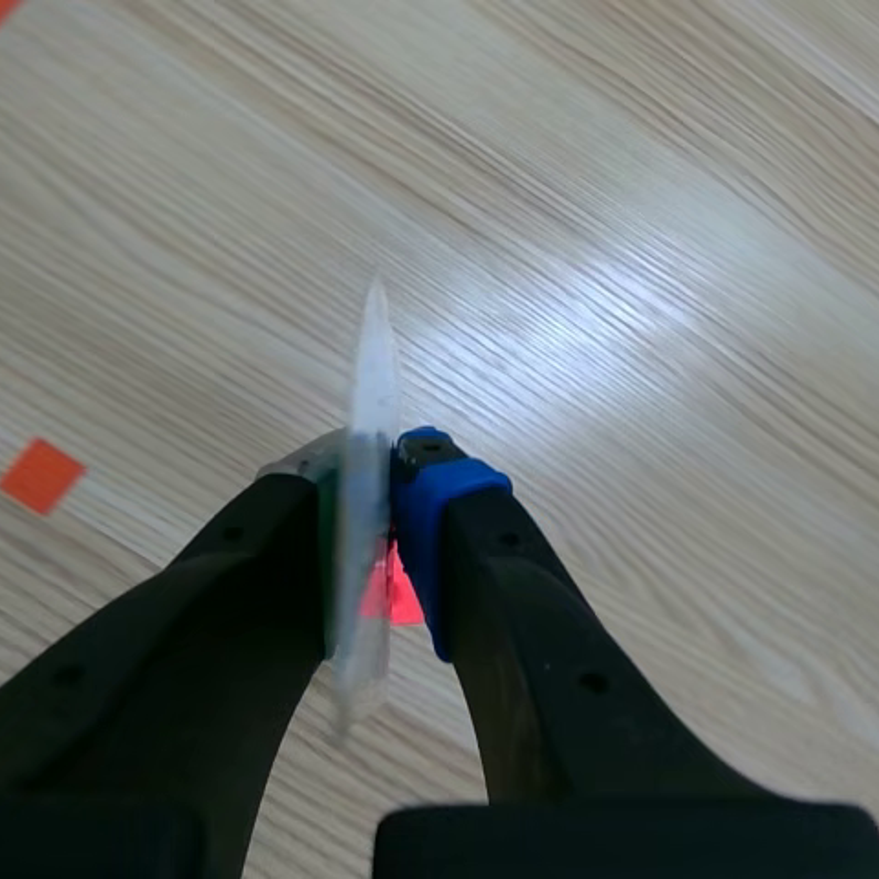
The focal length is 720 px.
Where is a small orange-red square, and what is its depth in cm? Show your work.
Position in the image: (43, 471)
Opposite edges: (20, 501), (61, 452)
Apparent size = sqrt((61 - 20)^2 + (501 - 452)^2) = 64 px
Real size ≈ 2.0 cm
Distance from the camera = focal length * real size / apparent size = 720 * 2.0 / 64 = 22.5 cm
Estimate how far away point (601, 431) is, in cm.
28.4
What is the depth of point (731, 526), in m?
0.294
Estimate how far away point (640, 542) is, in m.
0.281
